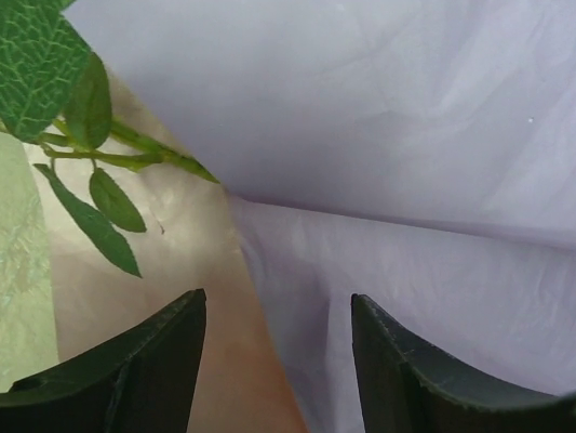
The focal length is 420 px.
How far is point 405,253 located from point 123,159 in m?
0.136

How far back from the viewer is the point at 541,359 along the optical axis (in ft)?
0.775

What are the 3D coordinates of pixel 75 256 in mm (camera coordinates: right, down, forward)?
(-97, 18, 193)

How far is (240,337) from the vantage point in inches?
7.75

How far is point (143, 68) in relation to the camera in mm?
103

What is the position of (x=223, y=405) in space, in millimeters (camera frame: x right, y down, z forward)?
(-31, 92, 202)

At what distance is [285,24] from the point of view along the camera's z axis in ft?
0.355

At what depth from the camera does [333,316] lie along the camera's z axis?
0.641 ft

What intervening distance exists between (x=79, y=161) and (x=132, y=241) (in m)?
0.044

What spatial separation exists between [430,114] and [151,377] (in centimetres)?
10.0

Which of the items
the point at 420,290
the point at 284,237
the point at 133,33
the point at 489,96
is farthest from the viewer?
the point at 420,290

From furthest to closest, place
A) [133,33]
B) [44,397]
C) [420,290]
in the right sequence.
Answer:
1. [420,290]
2. [133,33]
3. [44,397]

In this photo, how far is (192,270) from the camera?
20.0 cm

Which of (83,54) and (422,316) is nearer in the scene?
(83,54)

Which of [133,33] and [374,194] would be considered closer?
[133,33]

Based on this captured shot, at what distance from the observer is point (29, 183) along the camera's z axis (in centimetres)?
18.4

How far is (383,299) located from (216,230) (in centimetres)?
9.1

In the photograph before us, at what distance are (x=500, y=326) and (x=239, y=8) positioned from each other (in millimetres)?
211

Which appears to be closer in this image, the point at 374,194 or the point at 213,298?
the point at 374,194

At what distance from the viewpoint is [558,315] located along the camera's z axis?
9.03 inches

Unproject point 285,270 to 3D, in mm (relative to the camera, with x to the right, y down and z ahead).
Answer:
(-1, 24, 189)

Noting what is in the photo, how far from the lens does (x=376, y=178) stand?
12.7 centimetres

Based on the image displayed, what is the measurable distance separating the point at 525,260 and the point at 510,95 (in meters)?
0.128
